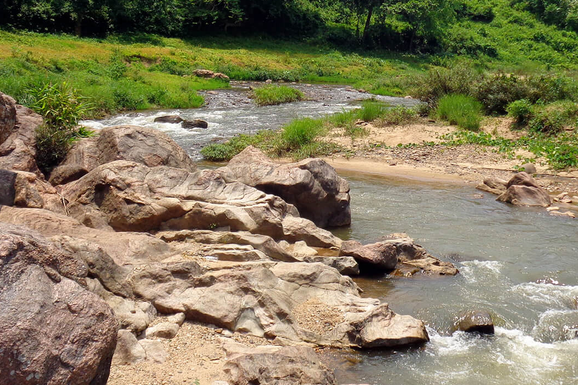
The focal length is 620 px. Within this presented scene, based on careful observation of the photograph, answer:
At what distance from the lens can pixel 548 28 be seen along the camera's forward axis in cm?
5613

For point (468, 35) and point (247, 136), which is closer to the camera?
point (247, 136)

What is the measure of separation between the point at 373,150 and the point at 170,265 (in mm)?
12036

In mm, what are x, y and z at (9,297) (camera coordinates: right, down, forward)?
(-1597, 595, 3891)

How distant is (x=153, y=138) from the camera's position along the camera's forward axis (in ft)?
37.7

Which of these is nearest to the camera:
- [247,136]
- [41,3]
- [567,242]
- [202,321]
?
[202,321]

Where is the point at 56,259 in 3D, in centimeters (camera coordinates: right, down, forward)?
(-156, 44, 450)

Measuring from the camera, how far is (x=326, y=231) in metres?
10.9

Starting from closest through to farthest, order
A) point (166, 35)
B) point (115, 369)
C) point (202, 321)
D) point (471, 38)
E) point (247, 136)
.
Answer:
point (115, 369) → point (202, 321) → point (247, 136) → point (166, 35) → point (471, 38)

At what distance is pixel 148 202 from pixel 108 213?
1.92ft

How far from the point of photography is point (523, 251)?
34.4 ft

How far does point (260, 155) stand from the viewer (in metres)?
13.1

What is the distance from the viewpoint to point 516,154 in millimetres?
17397

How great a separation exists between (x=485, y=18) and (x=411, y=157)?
46600mm

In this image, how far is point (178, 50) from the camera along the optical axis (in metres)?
37.9

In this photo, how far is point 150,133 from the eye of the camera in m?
11.6

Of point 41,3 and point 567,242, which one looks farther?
point 41,3

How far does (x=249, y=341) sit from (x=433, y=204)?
25.0 feet

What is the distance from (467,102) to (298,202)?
1206 centimetres

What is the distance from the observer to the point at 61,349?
12.9ft

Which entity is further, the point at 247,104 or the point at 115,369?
the point at 247,104

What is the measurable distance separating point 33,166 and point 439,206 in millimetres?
7884

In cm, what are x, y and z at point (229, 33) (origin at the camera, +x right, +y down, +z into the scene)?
(-444, -1195, 4642)
